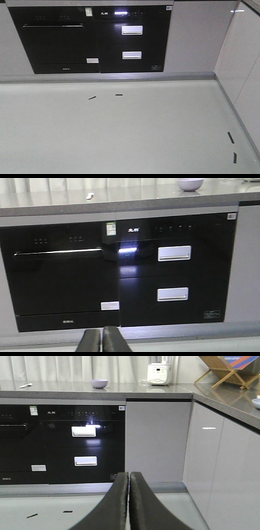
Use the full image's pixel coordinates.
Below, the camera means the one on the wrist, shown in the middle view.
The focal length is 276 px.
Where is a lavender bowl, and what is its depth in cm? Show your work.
Pixel: (190, 184)
Endpoints: (177, 184), (201, 184)
Apparent size = 201 - 177 = 24 px
Actual size ~ 11.4 cm
Depth = focal length * actual size / apparent size = 276 * 11.4 / 24 = 131.1 cm
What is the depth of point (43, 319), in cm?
159.0
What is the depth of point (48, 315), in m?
1.582
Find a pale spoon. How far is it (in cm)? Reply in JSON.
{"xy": [90, 195], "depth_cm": 147.1}
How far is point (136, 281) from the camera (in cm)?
149.0
